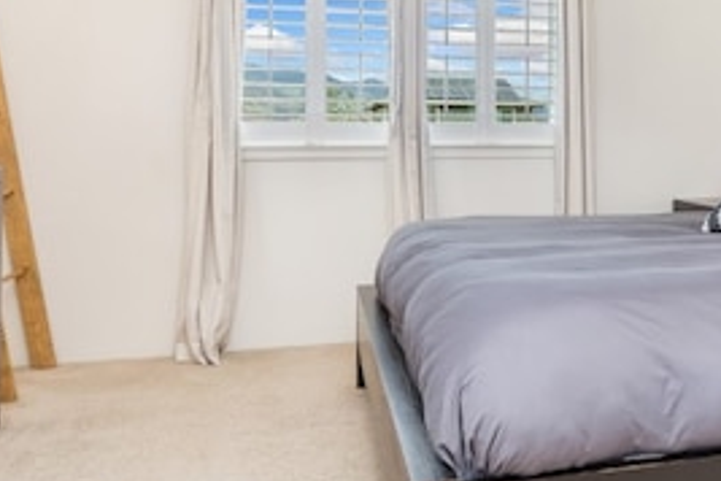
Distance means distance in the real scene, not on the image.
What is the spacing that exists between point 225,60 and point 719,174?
8.96 ft

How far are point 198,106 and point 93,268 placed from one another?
2.96 feet

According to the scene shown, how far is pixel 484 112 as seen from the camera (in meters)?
4.20

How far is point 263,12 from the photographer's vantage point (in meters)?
4.07

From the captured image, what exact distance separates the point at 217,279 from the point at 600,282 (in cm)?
264

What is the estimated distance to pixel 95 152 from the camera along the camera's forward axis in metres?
4.12

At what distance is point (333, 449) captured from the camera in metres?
2.83

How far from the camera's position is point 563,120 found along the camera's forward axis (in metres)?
4.10

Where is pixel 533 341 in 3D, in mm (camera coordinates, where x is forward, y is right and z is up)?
(1494, 322, -185)

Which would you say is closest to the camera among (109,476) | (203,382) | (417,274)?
(417,274)

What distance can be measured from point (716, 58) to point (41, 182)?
139 inches

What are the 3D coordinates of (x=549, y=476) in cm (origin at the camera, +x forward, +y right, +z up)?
(149, 35, -42)

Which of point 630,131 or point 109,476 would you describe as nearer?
point 109,476

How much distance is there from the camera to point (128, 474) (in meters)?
2.79

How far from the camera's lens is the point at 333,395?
134 inches

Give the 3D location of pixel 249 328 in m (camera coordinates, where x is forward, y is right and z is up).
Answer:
(4.22, -0.50, -0.41)

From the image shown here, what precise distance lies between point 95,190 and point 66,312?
575 mm

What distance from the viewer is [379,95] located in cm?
414

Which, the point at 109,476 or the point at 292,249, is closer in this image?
the point at 109,476

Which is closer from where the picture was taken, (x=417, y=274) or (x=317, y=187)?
(x=417, y=274)

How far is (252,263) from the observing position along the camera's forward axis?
4.21 m

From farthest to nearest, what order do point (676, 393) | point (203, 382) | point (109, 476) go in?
point (203, 382), point (109, 476), point (676, 393)

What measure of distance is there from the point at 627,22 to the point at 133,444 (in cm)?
310
